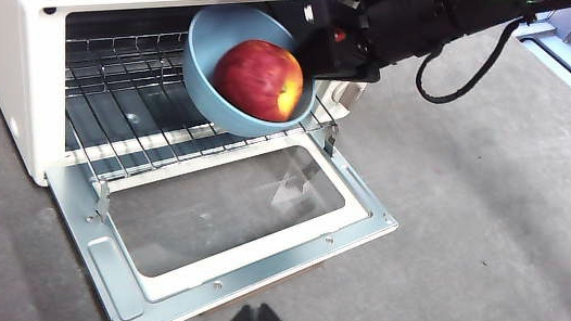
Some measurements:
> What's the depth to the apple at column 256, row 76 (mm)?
~405 millimetres
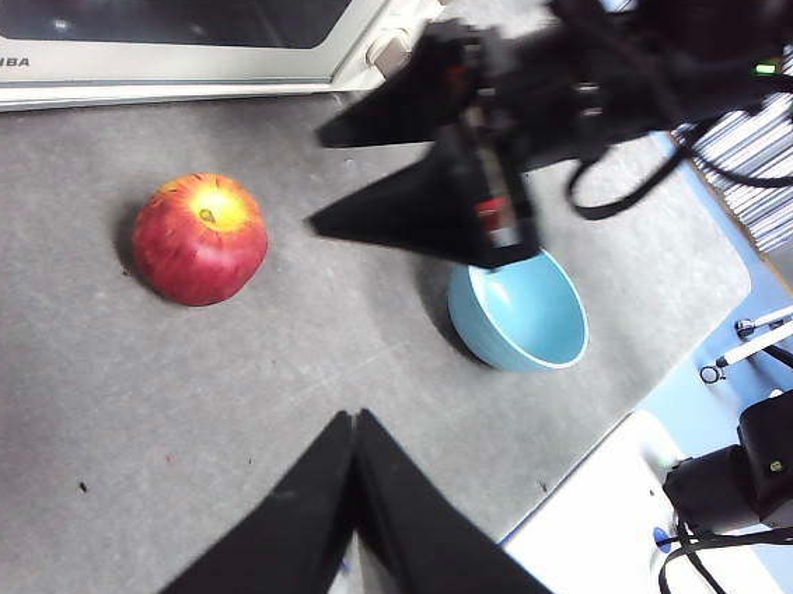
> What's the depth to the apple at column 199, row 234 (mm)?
~340 millimetres
